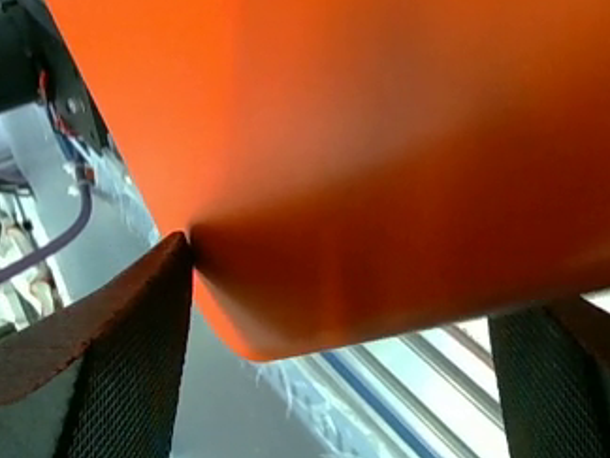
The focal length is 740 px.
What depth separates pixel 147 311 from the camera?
11.4cm

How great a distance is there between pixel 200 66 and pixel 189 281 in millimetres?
40

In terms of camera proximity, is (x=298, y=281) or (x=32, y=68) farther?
(x=32, y=68)

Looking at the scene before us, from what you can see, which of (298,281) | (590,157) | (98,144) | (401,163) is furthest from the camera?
(98,144)

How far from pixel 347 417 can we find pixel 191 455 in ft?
1.291

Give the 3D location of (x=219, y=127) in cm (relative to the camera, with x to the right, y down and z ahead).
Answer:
(-1.4, -1.7, 12.6)

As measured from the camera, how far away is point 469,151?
0.286 feet

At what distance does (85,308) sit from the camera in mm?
106

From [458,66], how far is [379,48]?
0.012 meters

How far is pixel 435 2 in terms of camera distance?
0.082m

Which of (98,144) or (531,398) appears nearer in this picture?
(531,398)

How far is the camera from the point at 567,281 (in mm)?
86

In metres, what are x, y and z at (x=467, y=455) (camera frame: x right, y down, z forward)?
(0.049, 0.067, 0.224)

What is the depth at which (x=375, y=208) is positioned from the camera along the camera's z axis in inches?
4.11

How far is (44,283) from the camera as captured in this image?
1.060m

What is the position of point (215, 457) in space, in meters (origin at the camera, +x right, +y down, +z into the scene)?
(-0.064, 0.164, 0.557)

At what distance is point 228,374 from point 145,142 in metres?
0.286

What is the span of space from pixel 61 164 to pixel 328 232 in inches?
20.41

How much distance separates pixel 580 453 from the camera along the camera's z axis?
8.9cm

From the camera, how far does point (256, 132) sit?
0.386 feet

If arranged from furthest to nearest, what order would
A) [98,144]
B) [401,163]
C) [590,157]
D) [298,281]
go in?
[98,144] > [298,281] > [401,163] > [590,157]

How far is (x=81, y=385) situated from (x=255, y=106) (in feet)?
0.161

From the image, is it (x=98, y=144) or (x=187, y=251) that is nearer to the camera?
(x=187, y=251)
